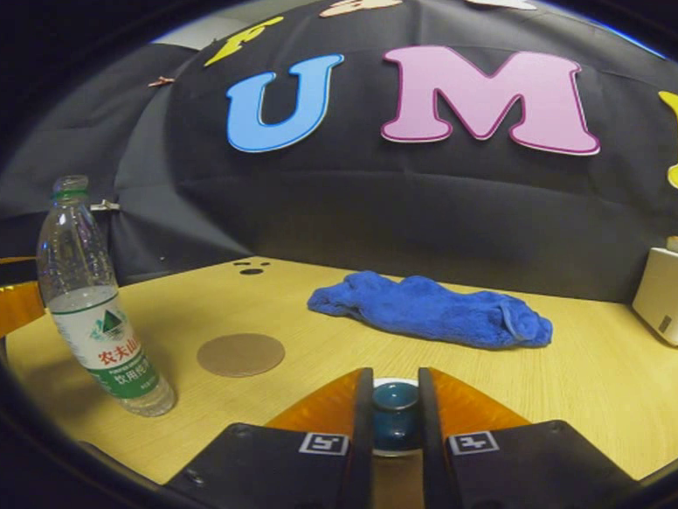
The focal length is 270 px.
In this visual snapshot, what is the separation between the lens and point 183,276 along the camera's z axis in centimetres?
55.8

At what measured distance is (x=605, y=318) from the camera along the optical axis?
0.25 meters

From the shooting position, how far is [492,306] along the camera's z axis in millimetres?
296

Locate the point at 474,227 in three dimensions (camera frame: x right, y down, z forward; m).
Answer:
(0.229, -0.058, 0.410)

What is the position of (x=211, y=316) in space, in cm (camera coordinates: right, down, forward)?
(-19.2, 9.2, 34.0)

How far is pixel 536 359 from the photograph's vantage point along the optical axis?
7.89 inches

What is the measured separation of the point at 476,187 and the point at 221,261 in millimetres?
688

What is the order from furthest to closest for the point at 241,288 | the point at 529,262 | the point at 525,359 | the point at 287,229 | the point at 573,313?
1. the point at 287,229
2. the point at 241,288
3. the point at 529,262
4. the point at 573,313
5. the point at 525,359

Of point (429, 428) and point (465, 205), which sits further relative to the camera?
point (465, 205)

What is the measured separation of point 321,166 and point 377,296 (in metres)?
0.32

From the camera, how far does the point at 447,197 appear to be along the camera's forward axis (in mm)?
413

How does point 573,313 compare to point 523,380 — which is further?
point 573,313

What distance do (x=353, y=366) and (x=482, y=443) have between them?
192 millimetres

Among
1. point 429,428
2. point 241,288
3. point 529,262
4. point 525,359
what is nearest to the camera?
point 429,428

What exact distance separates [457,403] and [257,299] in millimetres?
370

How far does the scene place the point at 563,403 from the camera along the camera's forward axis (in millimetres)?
122

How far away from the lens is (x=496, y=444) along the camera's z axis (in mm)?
45

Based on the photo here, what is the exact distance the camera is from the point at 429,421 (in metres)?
0.07

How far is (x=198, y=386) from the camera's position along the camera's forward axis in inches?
7.15

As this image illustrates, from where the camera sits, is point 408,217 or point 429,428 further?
point 408,217

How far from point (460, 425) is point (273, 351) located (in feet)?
0.72

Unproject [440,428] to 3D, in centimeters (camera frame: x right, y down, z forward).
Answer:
(3.3, 6.9, 6.8)

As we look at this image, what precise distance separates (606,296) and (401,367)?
0.47 meters
